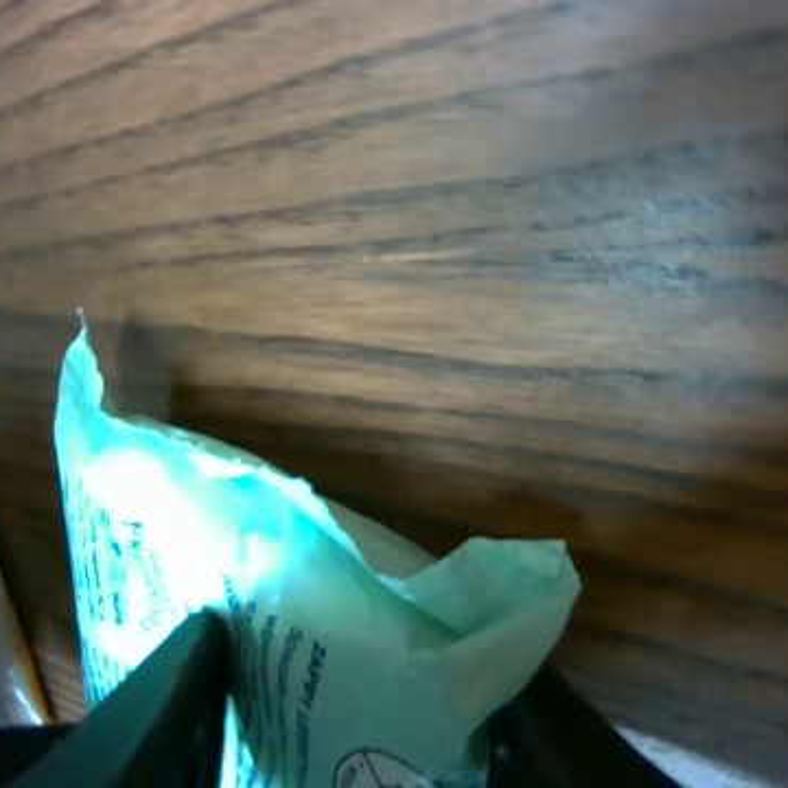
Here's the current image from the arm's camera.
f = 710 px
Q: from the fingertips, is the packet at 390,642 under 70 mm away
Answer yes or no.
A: yes
